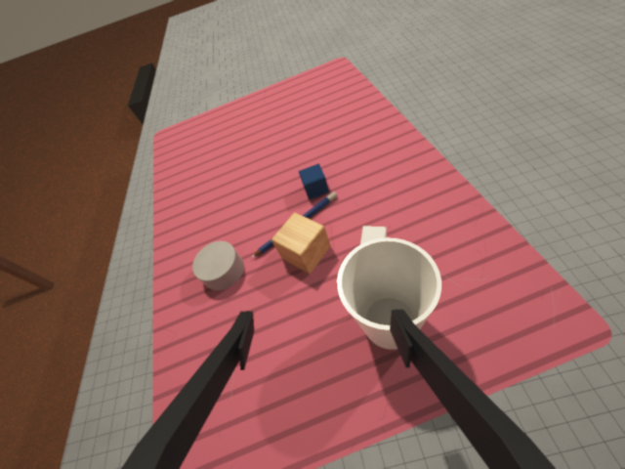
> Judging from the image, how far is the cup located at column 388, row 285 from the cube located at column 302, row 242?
Somewhere around 0.101 metres.
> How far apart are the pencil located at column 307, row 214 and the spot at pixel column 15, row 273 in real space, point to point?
approx 1.506 metres
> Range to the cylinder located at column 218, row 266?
The depth is 0.366 metres.
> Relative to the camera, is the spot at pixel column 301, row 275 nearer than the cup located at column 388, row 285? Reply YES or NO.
NO.
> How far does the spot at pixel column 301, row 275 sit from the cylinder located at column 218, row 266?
Straight line: 0.099 metres.
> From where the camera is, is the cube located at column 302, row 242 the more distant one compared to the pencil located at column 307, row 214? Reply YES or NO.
NO.
